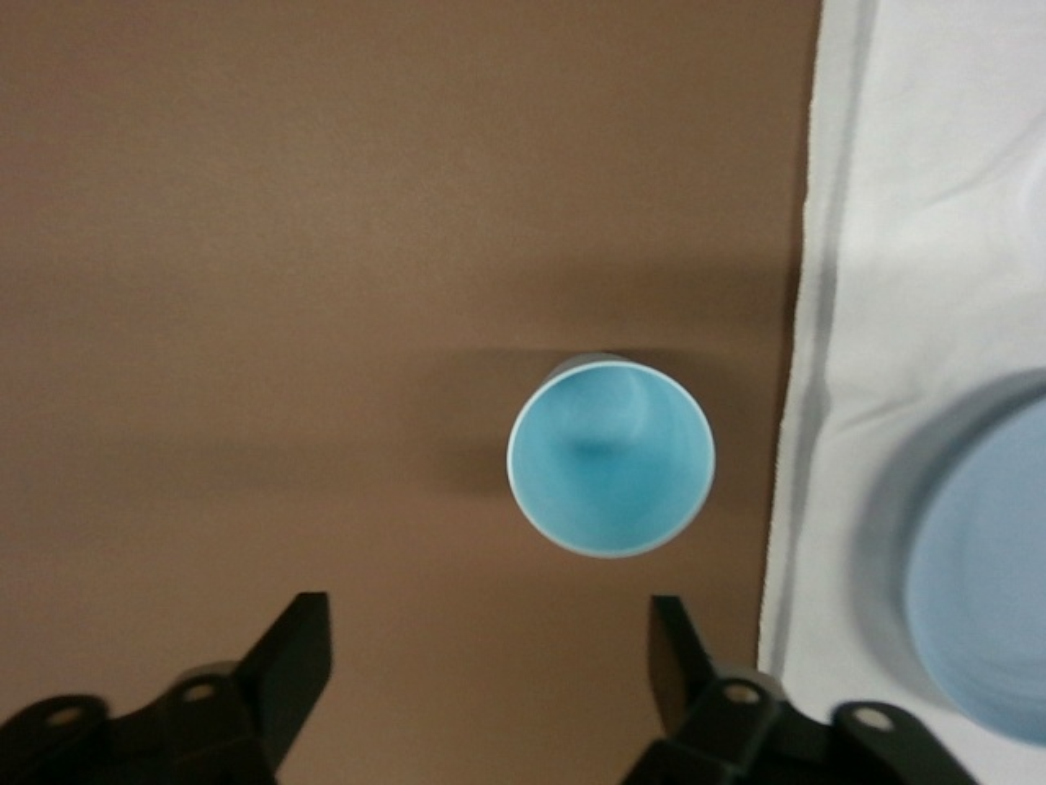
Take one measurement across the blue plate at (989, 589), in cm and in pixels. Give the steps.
Real size ≈ 14.3 cm
Edge pixels: (974, 444), (974, 722)
Apparent size = 722 − 444 = 278 px
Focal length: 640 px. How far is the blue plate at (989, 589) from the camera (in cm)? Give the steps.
Distance = focal length × real size ÷ apparent size = 640 × 14.3 ÷ 278 = 32.9 cm
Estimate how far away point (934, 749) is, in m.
0.09
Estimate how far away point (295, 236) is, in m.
0.29
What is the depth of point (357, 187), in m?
0.29
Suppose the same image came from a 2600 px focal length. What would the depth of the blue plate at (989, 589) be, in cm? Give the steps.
Distance = focal length × real size ÷ apparent size = 2600 × 14.3 ÷ 278 = 133.7 cm
